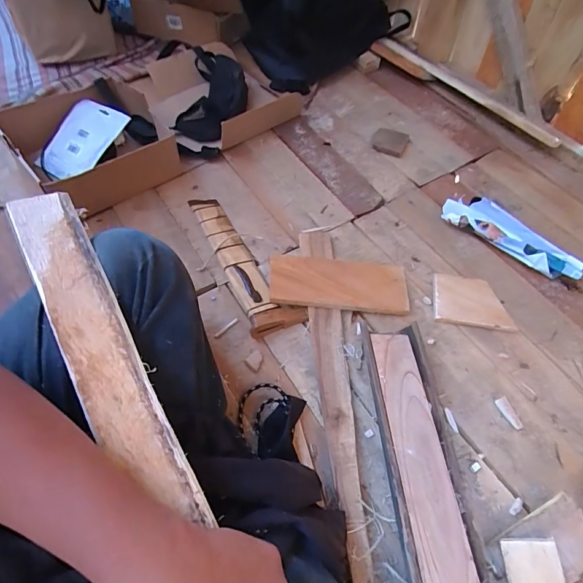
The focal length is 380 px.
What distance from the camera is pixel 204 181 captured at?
2.741 feet

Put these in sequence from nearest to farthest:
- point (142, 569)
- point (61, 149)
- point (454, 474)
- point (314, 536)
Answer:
point (142, 569)
point (314, 536)
point (454, 474)
point (61, 149)

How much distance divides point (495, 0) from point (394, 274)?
29.40 inches

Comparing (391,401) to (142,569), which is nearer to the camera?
(142,569)

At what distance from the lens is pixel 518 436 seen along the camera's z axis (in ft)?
1.792

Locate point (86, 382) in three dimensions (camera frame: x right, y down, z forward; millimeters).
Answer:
(-170, 76, 320)

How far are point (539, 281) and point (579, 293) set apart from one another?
7.4 centimetres

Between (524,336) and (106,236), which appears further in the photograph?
(524,336)

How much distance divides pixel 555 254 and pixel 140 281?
2.335ft

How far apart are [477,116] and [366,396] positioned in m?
0.819

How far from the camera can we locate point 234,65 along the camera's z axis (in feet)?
3.184

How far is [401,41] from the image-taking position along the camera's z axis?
3.647 feet

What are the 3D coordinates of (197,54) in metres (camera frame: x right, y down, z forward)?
(-0.236, -0.600, 0.982)

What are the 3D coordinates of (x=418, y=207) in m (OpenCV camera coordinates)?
(0.267, -0.177, 0.797)

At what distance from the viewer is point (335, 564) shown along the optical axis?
0.352m

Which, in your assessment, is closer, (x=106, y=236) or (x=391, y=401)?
(x=106, y=236)

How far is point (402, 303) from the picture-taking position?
64.8 cm

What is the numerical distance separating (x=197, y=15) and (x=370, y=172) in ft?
2.279

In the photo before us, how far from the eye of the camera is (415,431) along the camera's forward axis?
0.495 meters

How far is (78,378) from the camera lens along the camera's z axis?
12.62 inches

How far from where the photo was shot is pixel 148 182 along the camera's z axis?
2.668 feet

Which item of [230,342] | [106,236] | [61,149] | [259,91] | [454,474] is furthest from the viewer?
[259,91]

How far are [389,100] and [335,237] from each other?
0.519m
